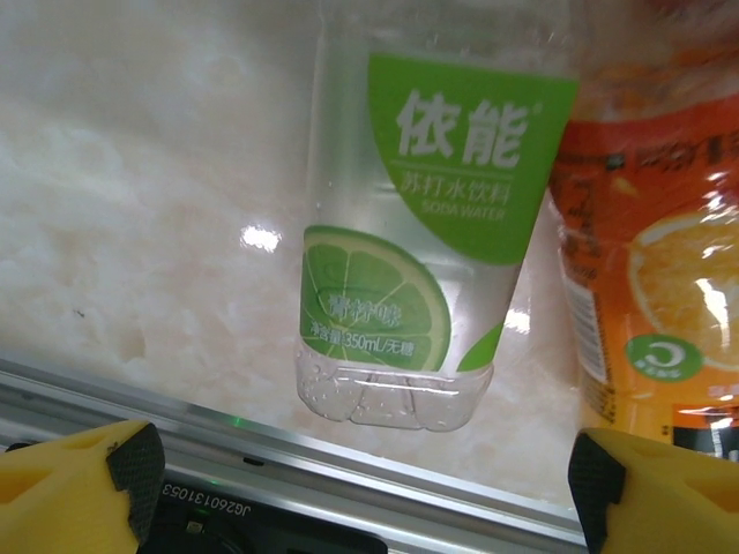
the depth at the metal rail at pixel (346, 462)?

0.212 m

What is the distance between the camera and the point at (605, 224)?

0.106 m

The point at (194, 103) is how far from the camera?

0.145 m

